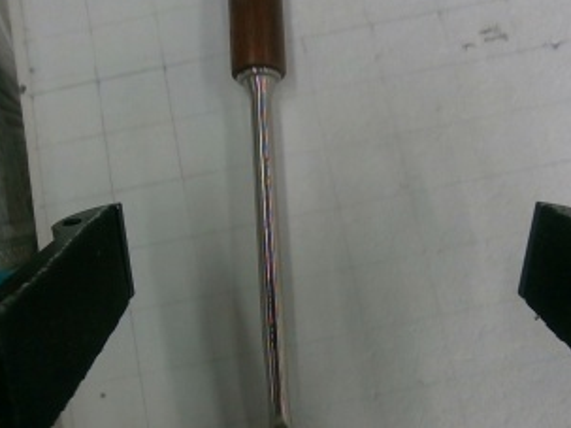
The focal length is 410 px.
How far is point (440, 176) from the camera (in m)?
0.13
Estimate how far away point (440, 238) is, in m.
0.13
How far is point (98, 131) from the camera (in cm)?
13.8
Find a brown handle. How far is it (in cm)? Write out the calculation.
Location: (262, 53)
Edges: (230, 27), (281, 25)
Size in the image = √((281 - 230)² + (27 - 25)²) = 51 px
True size ≈ 1.6 cm
Depth = focal length × true size / size in the image = 410 × 1.6 / 51 = 12.9 cm
